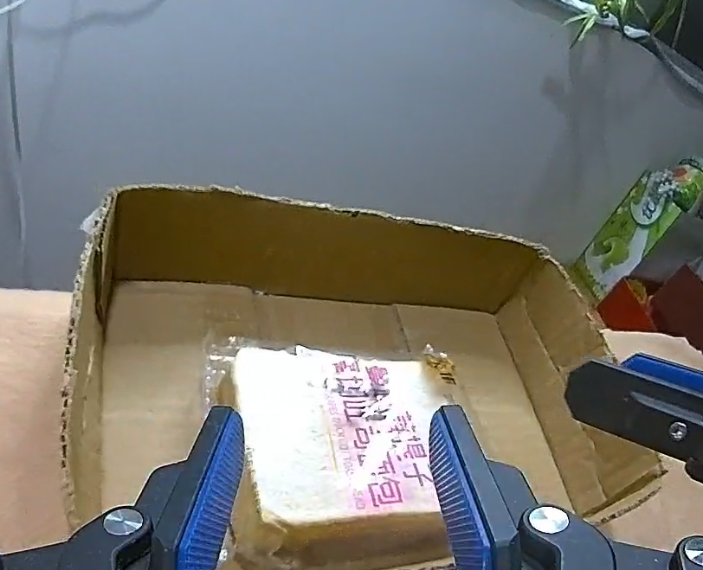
the spot at (23, 537) z-depth (centimeters) = 15.9
depth at the spot at (493, 298) (centimeters) = 34.0
the spot at (212, 239) camera depth (centimeters) = 25.3
the spot at (396, 175) depth value (centimeters) = 73.3
